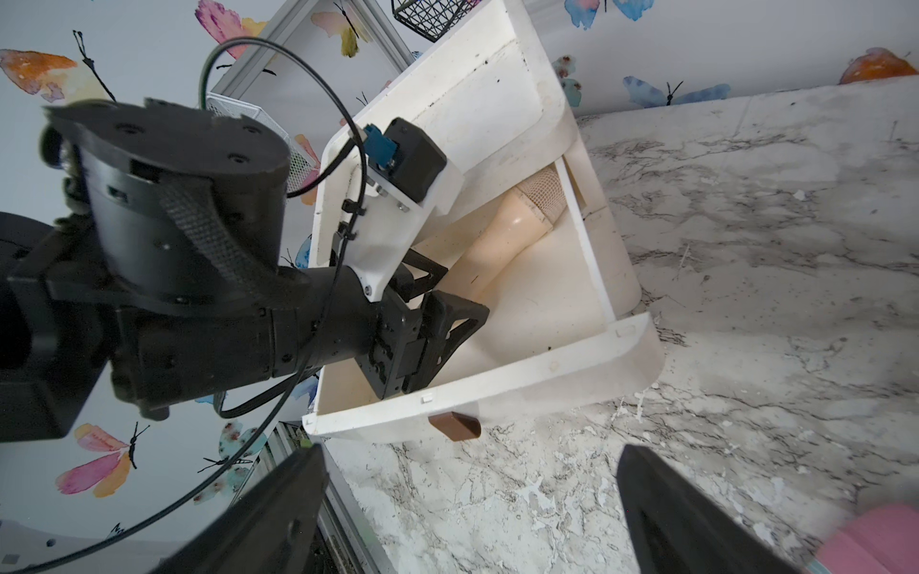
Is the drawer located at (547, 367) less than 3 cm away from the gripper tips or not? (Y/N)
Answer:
N
